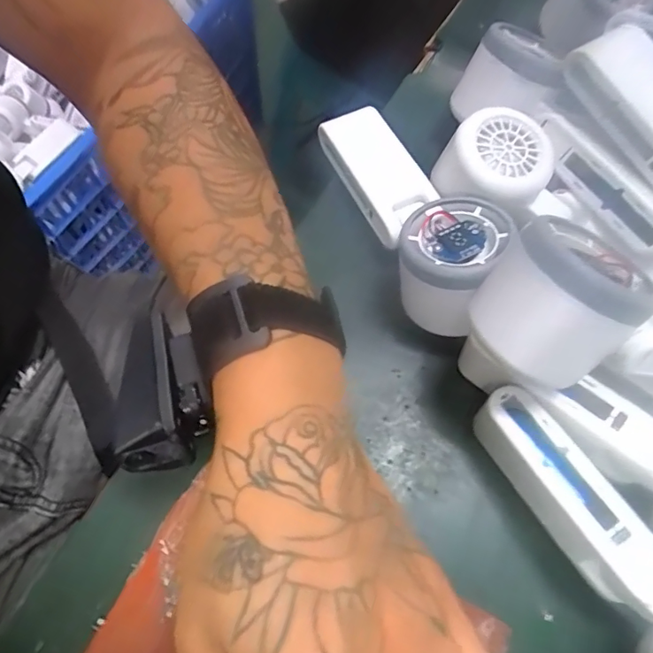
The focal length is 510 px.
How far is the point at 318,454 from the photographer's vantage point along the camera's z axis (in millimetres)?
176

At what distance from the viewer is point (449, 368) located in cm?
28.4

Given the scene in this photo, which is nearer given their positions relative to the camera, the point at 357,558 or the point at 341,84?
the point at 357,558

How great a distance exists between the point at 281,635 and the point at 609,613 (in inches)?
6.89

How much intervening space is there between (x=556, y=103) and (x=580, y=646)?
0.922ft

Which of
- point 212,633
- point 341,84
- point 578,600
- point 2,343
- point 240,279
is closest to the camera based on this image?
point 212,633

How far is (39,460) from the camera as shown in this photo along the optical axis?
36.7cm

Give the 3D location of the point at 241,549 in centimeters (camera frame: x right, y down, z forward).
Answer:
(-2.6, 6.9, 15.7)

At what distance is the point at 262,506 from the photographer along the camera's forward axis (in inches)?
6.49

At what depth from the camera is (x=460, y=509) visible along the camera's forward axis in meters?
0.26

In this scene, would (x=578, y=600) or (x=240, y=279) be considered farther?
(x=578, y=600)

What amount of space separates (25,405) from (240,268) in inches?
9.86

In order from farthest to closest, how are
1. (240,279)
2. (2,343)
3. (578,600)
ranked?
(2,343) → (578,600) → (240,279)

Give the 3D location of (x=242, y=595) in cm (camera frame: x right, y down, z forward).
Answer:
(-2.5, 7.9, 14.9)

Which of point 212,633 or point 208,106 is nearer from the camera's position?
point 212,633

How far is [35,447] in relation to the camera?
36.4cm

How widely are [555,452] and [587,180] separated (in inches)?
6.01

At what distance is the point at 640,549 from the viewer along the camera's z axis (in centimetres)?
21.1

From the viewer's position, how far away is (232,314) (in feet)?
0.65

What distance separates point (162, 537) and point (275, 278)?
11.8 centimetres

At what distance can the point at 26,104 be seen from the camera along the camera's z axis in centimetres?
76.8

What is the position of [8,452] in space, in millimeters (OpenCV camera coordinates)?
(-218, 86, 347)

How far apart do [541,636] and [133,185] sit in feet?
0.94
